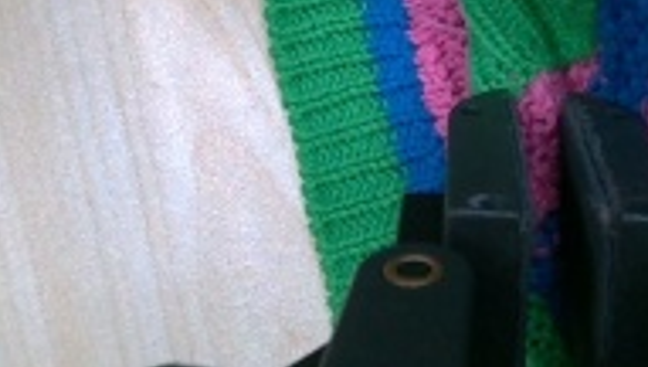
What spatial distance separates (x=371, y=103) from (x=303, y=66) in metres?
0.013

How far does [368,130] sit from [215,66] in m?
0.044

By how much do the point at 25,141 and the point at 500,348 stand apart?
103 millimetres

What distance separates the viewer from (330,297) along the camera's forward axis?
0.118 m

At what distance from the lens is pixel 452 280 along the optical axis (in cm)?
6.7

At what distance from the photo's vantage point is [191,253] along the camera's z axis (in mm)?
131

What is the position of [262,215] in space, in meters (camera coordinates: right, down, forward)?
(-0.009, 0.005, 0.129)

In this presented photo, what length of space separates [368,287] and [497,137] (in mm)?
26

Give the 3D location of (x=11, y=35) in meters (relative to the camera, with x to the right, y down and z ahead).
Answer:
(-0.058, -0.028, 0.150)

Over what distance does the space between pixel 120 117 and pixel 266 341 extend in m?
0.048

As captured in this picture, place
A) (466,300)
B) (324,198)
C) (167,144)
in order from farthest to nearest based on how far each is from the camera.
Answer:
(167,144) → (324,198) → (466,300)

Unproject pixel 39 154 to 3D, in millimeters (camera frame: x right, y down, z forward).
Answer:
(-50, -6, 143)

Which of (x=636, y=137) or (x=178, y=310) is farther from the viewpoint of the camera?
(x=178, y=310)

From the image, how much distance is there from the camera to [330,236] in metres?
0.117

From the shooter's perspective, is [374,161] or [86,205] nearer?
[374,161]

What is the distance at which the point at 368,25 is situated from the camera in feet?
0.350

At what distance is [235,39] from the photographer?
0.136m

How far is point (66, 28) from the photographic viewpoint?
147mm

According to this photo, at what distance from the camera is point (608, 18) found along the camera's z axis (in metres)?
0.086

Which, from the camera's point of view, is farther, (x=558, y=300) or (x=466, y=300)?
(x=558, y=300)

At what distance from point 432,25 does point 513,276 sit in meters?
0.046

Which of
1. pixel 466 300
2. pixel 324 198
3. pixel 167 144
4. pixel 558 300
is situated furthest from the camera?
pixel 167 144

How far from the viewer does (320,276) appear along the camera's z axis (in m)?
0.122
